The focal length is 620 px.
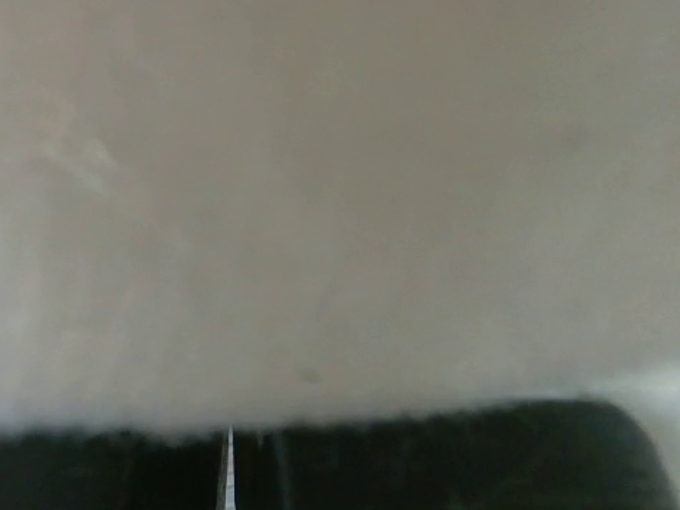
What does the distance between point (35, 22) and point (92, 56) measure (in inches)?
0.57

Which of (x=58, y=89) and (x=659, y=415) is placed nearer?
(x=58, y=89)

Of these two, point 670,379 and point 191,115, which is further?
point 670,379

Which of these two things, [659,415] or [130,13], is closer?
[130,13]

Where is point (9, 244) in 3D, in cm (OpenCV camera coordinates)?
(-7.8, -0.2, 13.7)

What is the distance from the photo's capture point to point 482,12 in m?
0.133

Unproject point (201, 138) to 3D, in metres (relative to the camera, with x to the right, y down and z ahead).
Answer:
(-0.031, -0.026, 0.135)

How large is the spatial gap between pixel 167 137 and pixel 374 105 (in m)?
0.046

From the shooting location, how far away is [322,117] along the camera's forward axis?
0.444 ft

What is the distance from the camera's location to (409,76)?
0.443 ft

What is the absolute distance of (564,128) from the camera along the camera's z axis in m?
0.142

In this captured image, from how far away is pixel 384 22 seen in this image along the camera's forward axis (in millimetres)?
131

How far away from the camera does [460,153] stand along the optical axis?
0.141m

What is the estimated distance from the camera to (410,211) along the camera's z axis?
0.143 metres

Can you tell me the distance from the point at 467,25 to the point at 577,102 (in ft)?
0.096

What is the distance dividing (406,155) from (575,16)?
44 mm

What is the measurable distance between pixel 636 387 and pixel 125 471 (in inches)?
5.80

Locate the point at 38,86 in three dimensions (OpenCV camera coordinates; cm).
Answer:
(-6.7, -3.8, 12.9)

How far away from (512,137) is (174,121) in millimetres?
74

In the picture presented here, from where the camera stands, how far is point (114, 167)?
0.443 feet

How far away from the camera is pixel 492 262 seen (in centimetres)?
14.9
